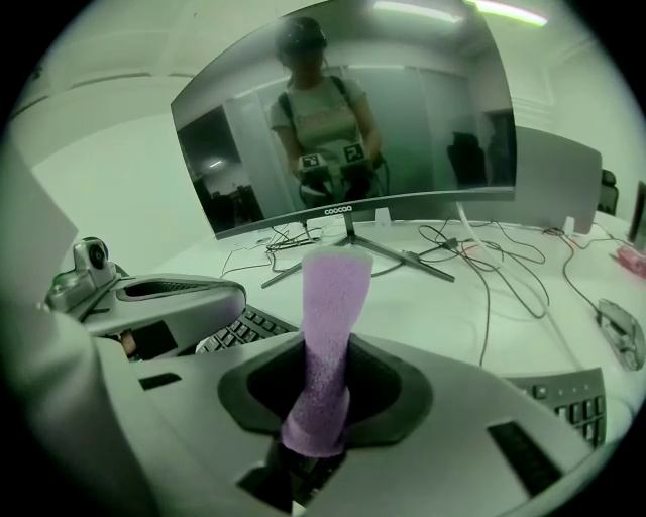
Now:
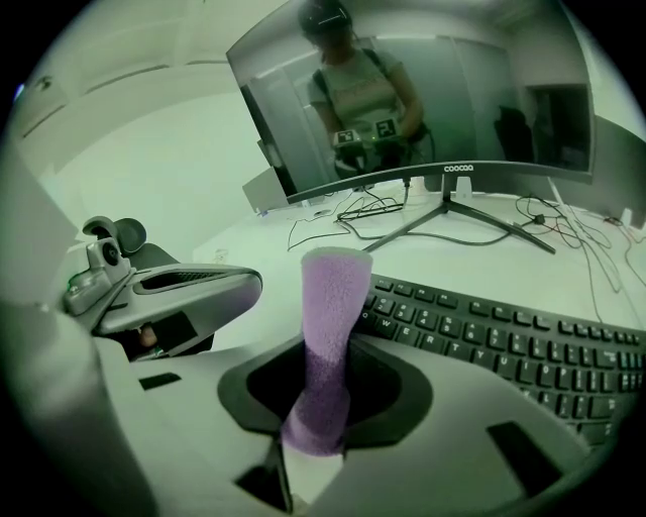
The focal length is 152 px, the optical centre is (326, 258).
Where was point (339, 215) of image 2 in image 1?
[270, 246]
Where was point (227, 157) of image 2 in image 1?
hidden
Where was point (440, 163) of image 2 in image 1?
[321, 207]
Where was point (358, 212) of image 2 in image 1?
[287, 243]
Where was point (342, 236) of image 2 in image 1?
[262, 268]
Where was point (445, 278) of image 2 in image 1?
hidden
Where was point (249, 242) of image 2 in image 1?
[197, 268]
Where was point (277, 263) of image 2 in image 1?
hidden
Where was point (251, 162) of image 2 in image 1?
hidden
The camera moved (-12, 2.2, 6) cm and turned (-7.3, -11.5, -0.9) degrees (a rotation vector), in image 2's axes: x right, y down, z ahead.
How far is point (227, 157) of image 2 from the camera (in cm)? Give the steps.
Same point in image 1: hidden, so can't triangulate
Estimated depth ≈ 161.8 cm
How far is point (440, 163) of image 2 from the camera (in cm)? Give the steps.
Same point in image 1: (321, 207)
Lens distortion: too large to triangulate
Estimated depth ≈ 16.4 cm
